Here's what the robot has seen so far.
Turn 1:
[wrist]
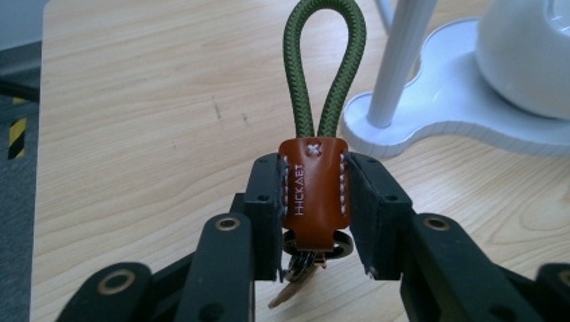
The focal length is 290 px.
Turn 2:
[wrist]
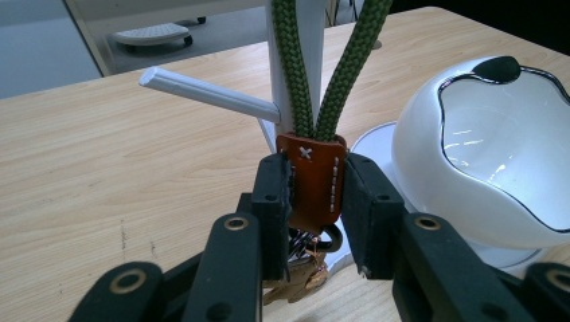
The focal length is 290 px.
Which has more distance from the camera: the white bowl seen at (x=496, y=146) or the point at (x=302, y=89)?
The white bowl seen at (x=496, y=146)
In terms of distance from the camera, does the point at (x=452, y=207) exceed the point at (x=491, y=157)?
No
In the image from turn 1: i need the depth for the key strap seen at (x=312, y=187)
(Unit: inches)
Roughly 3.6 inches
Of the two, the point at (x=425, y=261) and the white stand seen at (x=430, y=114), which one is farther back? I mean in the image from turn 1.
The white stand seen at (x=430, y=114)
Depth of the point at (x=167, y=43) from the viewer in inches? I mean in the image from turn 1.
Roughly 12.5 inches
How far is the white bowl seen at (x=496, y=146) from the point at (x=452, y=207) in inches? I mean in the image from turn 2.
Roughly 4.2 inches
